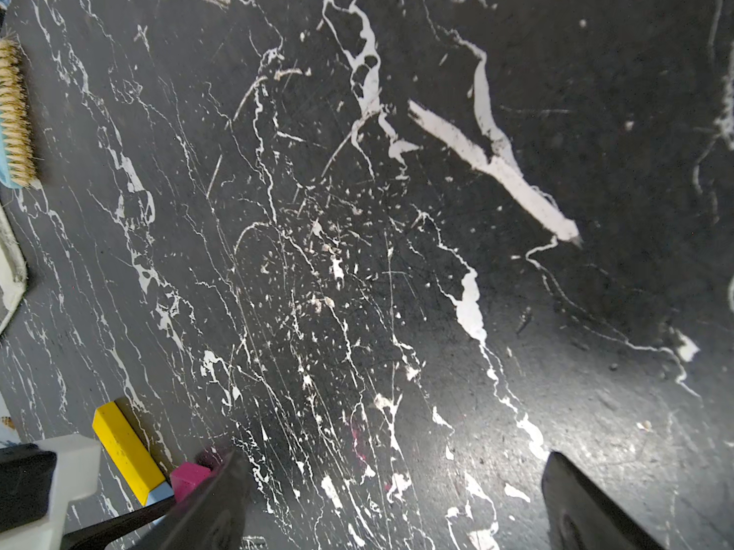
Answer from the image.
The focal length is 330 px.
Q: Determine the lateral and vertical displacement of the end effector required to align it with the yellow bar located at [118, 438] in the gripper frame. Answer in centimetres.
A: left 25.0 cm / down 16.3 cm
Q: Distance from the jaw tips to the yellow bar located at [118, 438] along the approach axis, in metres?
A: 0.142 m
